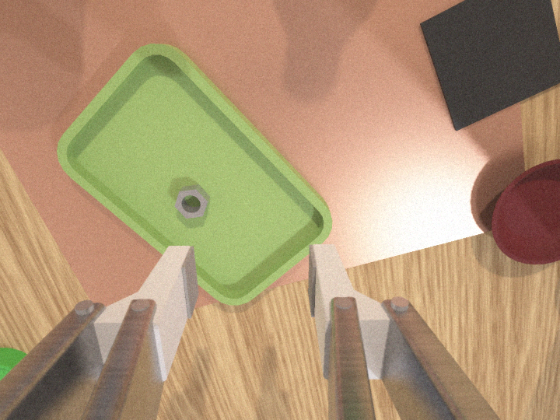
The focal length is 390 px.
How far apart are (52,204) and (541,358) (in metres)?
0.40

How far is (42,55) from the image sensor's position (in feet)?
0.76

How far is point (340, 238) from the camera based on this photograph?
28.0cm

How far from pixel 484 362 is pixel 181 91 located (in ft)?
1.04

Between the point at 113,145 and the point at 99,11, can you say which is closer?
the point at 99,11

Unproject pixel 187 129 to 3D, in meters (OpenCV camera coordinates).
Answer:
(-0.058, -0.051, 0.247)

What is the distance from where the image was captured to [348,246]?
282mm

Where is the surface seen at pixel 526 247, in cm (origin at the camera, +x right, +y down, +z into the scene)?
(17.3, 2.6, 27.3)

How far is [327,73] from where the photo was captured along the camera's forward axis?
0.777 feet

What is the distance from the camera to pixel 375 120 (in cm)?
24.8

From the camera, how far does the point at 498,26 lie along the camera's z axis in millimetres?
225

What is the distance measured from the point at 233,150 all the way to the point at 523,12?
0.19 m

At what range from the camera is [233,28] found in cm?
22.7

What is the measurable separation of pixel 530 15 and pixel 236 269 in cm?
24.2

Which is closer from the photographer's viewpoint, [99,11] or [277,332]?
[99,11]

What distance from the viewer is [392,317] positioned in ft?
0.33

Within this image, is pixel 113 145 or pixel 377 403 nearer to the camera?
pixel 113 145
